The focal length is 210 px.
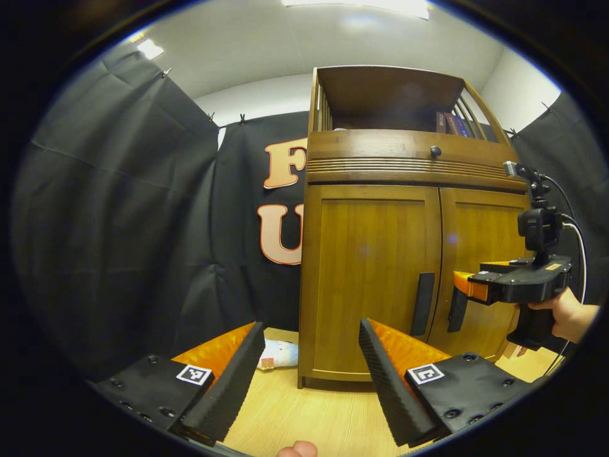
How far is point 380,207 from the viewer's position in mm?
378

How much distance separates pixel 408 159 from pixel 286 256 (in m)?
0.684

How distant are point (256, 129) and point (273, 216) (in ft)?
2.216

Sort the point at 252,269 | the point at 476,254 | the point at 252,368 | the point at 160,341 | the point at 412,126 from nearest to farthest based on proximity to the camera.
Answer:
1. the point at 252,368
2. the point at 476,254
3. the point at 160,341
4. the point at 412,126
5. the point at 252,269

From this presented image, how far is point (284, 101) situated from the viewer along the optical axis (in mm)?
1280

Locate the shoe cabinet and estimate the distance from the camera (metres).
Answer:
[408, 253], 0.356 metres

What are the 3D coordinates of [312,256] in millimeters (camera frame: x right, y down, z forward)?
(15, 62, 395)

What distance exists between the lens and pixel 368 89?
62.5cm

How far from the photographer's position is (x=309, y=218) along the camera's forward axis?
407mm

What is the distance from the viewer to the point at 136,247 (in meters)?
0.550

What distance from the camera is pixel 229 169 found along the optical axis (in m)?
1.073

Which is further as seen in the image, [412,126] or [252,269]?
[252,269]

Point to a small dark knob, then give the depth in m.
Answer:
[435,151], 0.336 m

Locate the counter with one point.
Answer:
(312, 419)

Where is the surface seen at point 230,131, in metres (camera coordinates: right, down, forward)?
(-0.493, -0.733, 1.140)

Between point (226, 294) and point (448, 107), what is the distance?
1.502m

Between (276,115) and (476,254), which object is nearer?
(476,254)

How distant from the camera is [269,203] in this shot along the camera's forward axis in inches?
38.32

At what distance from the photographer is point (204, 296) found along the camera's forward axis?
2.790ft

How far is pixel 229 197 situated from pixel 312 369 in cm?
98.3
